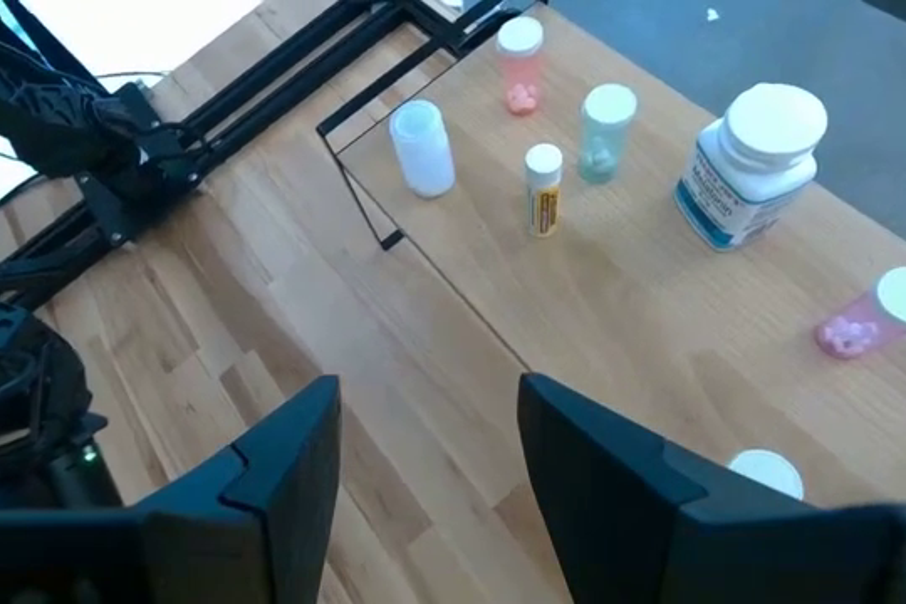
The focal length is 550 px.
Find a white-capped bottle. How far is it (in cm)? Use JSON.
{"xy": [750, 170], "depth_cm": 25.3}
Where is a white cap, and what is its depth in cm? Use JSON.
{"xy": [519, 41], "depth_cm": 32.4}
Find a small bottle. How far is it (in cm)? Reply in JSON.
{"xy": [608, 108], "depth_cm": 29.3}
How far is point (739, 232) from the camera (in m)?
0.290
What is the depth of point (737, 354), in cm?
29.1
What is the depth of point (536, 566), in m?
0.407
